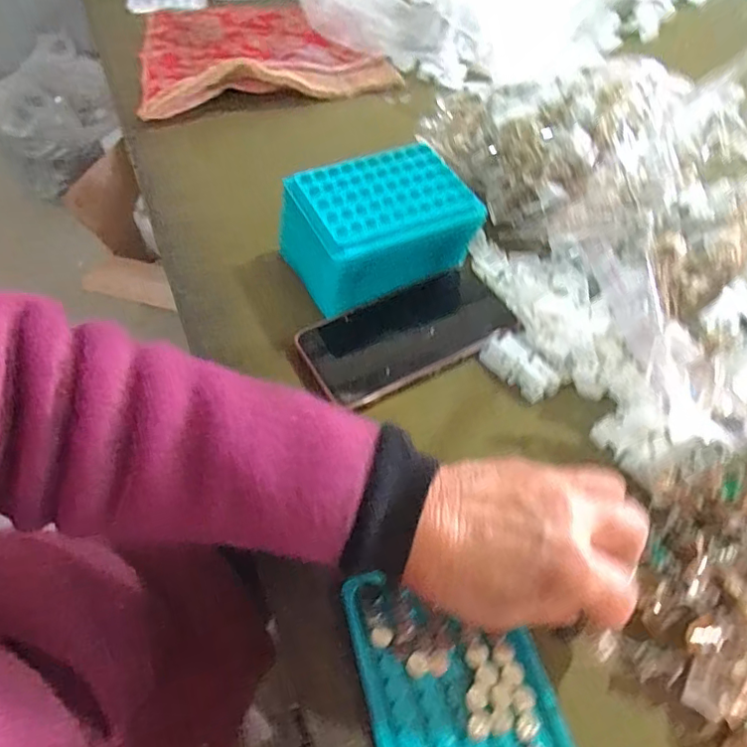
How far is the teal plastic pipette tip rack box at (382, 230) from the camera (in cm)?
44.1
